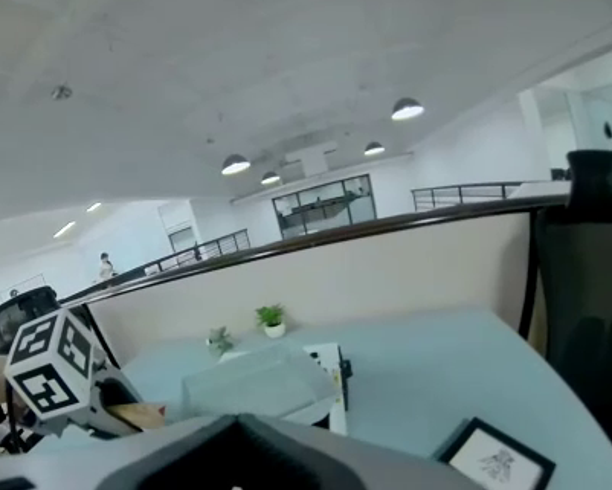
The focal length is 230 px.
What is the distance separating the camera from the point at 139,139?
10.993 ft

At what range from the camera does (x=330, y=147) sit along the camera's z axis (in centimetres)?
636.4

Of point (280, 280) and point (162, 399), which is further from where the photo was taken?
point (280, 280)

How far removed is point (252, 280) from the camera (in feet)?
2.324

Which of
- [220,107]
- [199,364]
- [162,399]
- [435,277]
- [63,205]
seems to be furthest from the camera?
[220,107]

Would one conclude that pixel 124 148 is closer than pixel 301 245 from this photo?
No

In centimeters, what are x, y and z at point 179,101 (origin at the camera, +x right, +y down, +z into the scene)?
(-190.5, -249.9, 329.9)

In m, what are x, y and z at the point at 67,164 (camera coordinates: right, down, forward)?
(-3.042, -1.328, 2.094)

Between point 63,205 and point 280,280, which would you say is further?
point 63,205

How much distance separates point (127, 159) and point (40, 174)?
5.028 ft

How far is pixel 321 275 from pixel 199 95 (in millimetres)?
4145

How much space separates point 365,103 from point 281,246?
5.965m

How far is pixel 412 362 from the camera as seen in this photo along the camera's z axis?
47.4 cm

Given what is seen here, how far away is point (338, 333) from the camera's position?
651 millimetres

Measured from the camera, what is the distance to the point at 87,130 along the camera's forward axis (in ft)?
7.701

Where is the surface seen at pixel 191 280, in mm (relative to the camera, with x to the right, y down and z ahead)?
(-389, 112, 721)

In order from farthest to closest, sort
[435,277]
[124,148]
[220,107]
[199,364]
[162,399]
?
[220,107]
[124,148]
[435,277]
[199,364]
[162,399]

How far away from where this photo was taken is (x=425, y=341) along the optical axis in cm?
54.3

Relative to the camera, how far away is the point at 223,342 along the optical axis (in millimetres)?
628

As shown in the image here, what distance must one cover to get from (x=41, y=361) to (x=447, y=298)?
0.891m

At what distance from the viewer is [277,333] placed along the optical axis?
661 millimetres

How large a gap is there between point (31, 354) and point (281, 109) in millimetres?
5530

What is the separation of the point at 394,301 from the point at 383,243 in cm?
18.0
